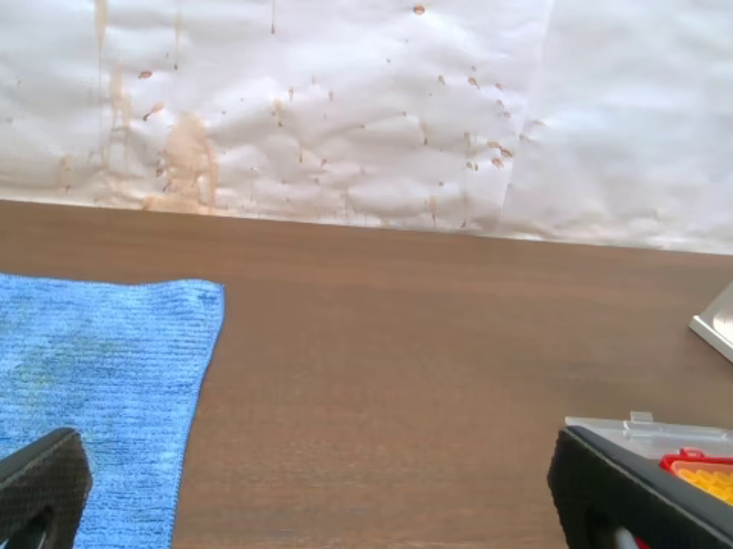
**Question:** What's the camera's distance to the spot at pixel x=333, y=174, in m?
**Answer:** It's roughly 0.588 m from the lens.

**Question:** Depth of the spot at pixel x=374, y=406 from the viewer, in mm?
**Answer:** 350 mm.

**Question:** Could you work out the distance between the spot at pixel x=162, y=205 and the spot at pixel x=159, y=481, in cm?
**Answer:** I'd say 39.1 cm.

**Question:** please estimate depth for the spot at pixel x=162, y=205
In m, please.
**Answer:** 0.573 m, roughly.

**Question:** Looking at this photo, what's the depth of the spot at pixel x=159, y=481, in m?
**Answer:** It's about 0.264 m away.

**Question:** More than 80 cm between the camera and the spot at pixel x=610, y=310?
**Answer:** no

